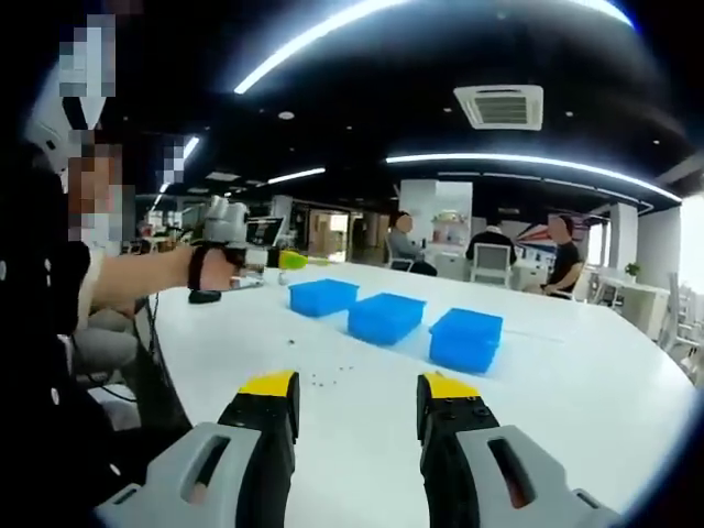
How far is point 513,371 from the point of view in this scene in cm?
30.2

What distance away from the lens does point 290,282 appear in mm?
850

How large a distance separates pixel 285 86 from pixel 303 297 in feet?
8.74

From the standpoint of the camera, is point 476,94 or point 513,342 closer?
point 513,342

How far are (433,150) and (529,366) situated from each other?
3849 millimetres

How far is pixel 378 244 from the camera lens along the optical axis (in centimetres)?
450.4

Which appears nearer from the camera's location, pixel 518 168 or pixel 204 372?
pixel 204 372

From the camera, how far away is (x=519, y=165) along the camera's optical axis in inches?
129.37

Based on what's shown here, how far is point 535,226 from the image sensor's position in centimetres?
378.1

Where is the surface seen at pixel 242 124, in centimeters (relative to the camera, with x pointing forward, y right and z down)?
(277.7, -176.4, -218.9)

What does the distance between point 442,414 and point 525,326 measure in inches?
24.30

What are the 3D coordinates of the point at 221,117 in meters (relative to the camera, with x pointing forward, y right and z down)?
(2.441, -1.975, -2.185)

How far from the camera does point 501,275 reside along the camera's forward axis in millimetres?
2314

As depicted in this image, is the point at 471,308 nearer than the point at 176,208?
Yes

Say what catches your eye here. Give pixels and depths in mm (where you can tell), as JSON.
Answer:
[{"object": "resistors", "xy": [334, 382], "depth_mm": 291}, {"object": "long white table", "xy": [573, 396]}]

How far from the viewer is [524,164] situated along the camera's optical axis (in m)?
3.19

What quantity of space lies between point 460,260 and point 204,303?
10.193ft

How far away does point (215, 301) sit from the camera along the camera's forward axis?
541 millimetres
